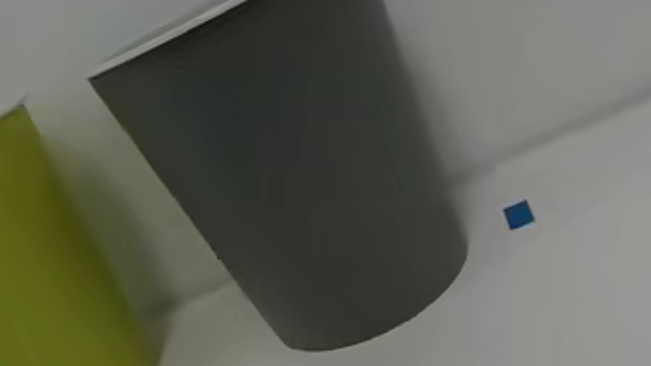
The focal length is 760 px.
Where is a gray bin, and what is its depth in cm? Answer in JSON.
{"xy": [297, 130], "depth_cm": 43.5}
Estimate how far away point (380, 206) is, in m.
0.469
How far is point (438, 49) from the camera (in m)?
0.610
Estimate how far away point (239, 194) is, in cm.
45.1
